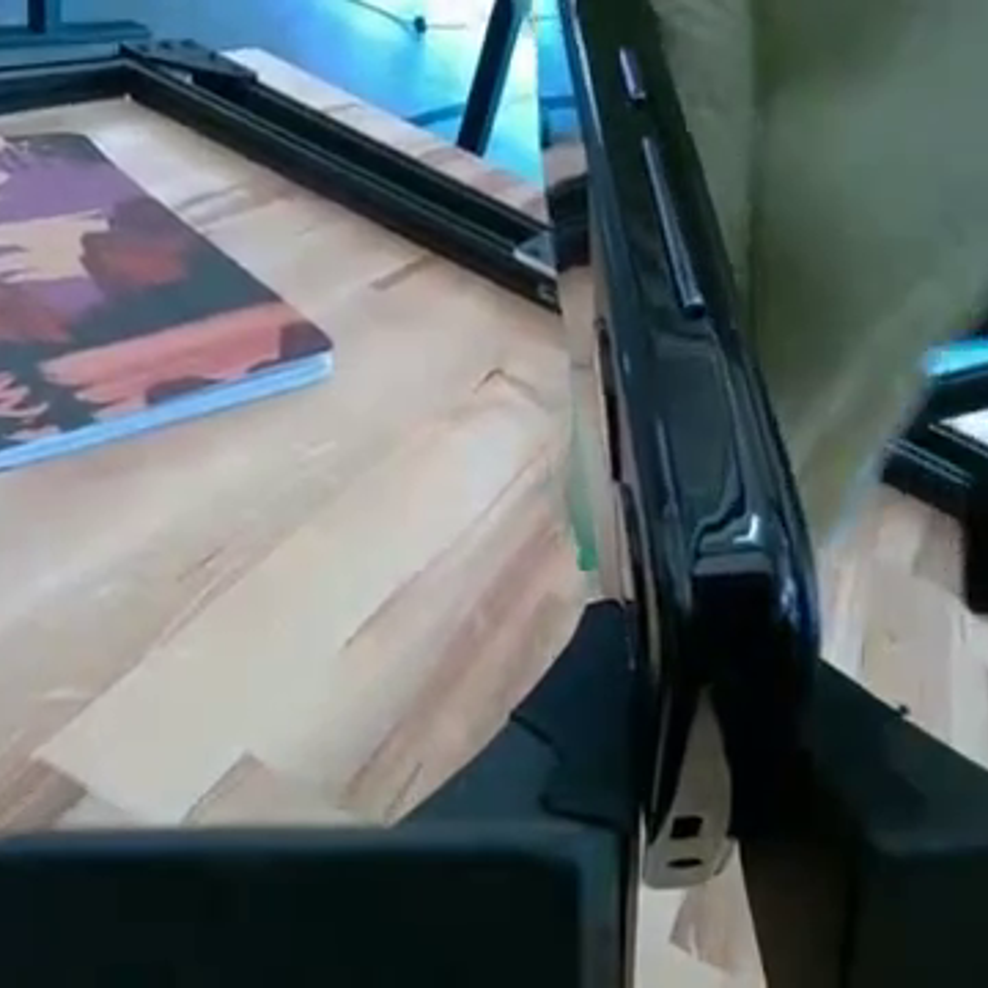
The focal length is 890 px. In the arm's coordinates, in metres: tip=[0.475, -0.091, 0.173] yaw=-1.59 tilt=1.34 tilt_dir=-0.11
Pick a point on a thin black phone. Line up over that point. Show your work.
Thin black phone: pixel (679, 522)
Where the gripper would land: below the image
Error right in the image ~ -0.017 m
Error up in the image ~ -0.021 m, after correcting for the viewing angle (in raw pixels, the point is above the landing spot)
Image right, in the arm's axes = (cos(yaw), sin(yaw)) = (cos(-1.59), sin(-1.59)) = (-0.019, -1.000)
Image up, in the arm's axes = (-sin(yaw), cos(yaw)) = (1.000, -0.019)
Move = error right * image right + error up * image up = -0.017 * (-0.019, -1.000) + (-0.021) * (1.000, -0.019) = (-0.021, 0.017) m
New position = tip + move = (0.475, -0.091) + (-0.021, 0.017) = (0.454, -0.074) m
Distance to move = sqrt((-0.021)**2 + 0.017**2) = 0.027 m
Lined up before the move (within 0.02 m)? 0.027 >= 0.02, so no
